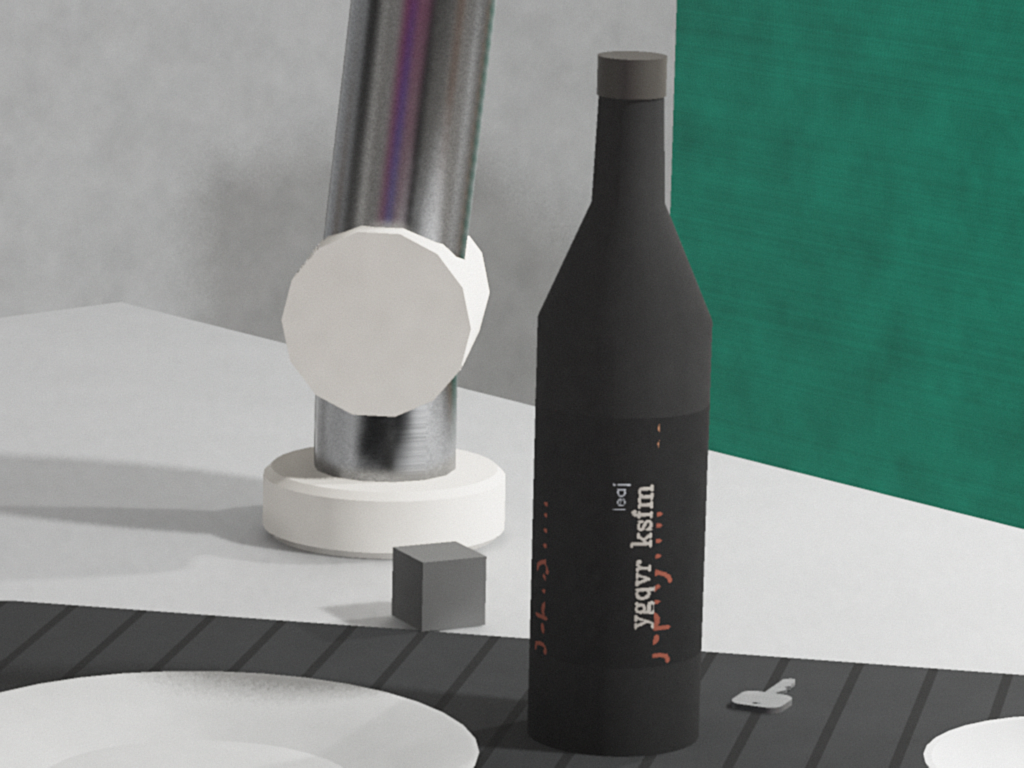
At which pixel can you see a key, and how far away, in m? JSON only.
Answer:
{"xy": [765, 699], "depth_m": 2.013}

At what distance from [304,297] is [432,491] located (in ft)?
0.390

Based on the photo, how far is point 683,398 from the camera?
1.906 metres

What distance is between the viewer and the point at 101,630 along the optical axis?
211.6 centimetres

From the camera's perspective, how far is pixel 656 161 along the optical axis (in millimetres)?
1904

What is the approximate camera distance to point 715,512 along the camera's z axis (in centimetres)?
239.0

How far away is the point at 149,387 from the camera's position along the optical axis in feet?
8.786

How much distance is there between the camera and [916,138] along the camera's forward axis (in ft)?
13.204

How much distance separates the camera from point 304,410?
2.623 meters

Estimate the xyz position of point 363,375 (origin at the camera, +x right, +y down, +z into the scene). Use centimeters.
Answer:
(-7.5, -0.4, 225.9)

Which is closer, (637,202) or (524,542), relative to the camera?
(637,202)

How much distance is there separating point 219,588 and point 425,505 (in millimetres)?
125

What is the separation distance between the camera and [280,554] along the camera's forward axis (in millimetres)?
2275

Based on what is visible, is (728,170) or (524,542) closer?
(524,542)

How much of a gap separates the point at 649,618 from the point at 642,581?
17 millimetres

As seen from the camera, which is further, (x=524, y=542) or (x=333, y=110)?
(x=333, y=110)

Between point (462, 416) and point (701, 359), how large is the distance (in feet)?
2.343

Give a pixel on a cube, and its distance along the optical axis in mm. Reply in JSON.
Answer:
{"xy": [439, 585], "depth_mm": 2128}

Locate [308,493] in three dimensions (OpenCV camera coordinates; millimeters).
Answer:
(-104, 56, 2273)
